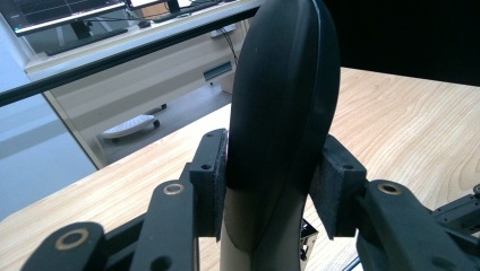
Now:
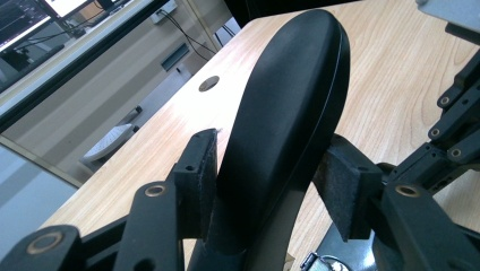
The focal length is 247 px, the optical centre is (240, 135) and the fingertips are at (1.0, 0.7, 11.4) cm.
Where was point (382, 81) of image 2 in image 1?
[427, 146]
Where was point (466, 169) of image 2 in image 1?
out of view
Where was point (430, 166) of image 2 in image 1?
[472, 211]
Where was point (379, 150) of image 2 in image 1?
[419, 197]
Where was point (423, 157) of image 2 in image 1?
[467, 204]
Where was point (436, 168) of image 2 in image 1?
[476, 214]
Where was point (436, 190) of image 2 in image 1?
[472, 231]
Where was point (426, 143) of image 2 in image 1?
[469, 195]
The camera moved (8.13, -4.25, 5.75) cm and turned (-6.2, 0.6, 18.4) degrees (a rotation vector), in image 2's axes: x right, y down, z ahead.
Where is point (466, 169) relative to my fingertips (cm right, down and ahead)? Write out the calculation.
Same point in image 1: out of view, so can't triangulate
Depth by eye ≈ 14.8 cm
Right of the camera ≈ 13.7 cm
Down from the camera ≈ 2.1 cm
Offset = (right, down, depth) − fingertips = (13.7, 2.1, 14.8) − (1.0, 0.7, 11.4) = (12.7, 1.4, 3.4) cm
Between the fingers? no
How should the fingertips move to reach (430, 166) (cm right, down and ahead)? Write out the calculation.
Same point in image 1: (472, 211)
Lens distortion: small
With the camera's turn undone = (472, 211) rotated by (6.2, -0.6, -18.4) degrees = (472, 108)
Disparity in y = 108 − 166 = -58 px
Pixels from centre = 108 − 135 = -27 px
Depth = (focal length × move down − pixels from centre × move ahead) / disparity = (247 × (-4.25) − (-27) × 5.75) / (-58) = (-1049.75 − (-155.25)) / (-58) = -894.5 / (-58) = 15.4 cm
Right of the camera ≈ 12.0 cm
Down from the camera ≈ 2.0 cm
Offset = (right, down, depth) − fingertips = (12.0, 2.0, 15.4) − (1.0, 0.7, 11.4) = (11.0, 1.3, 4.0) cm
Between the fingers? no
